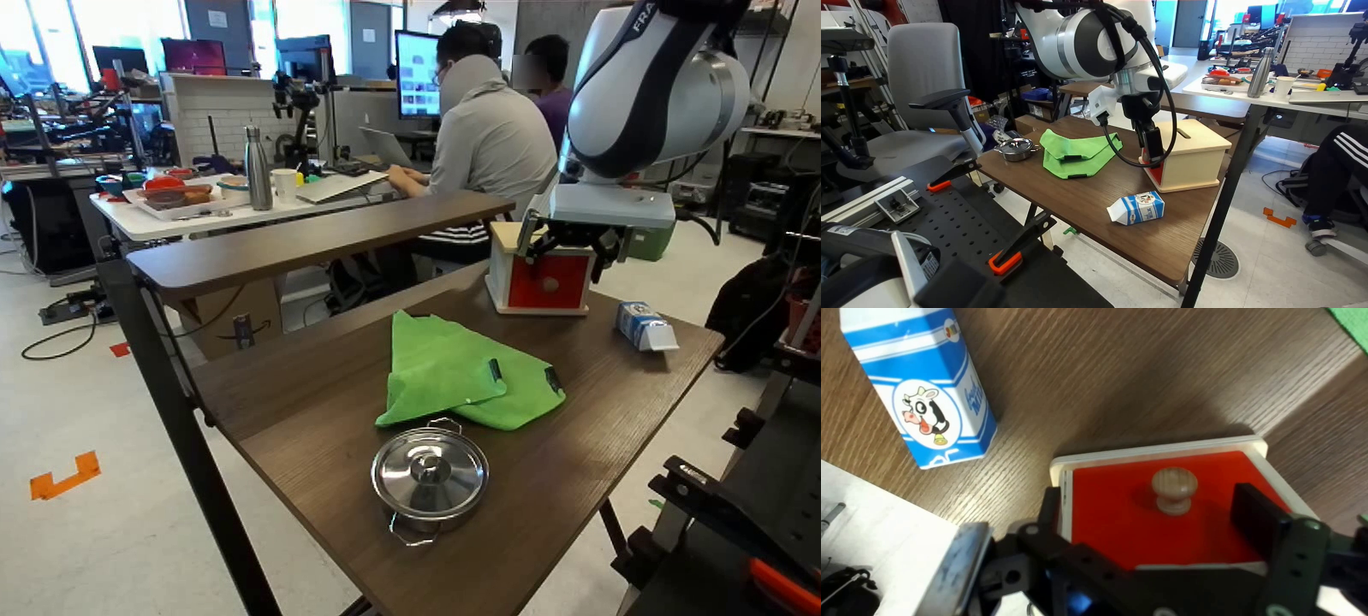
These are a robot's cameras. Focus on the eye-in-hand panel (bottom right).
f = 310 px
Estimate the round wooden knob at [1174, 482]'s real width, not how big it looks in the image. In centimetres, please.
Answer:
2.2 centimeters.
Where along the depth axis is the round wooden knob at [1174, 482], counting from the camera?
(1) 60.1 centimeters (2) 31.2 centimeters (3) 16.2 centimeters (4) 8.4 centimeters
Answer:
3
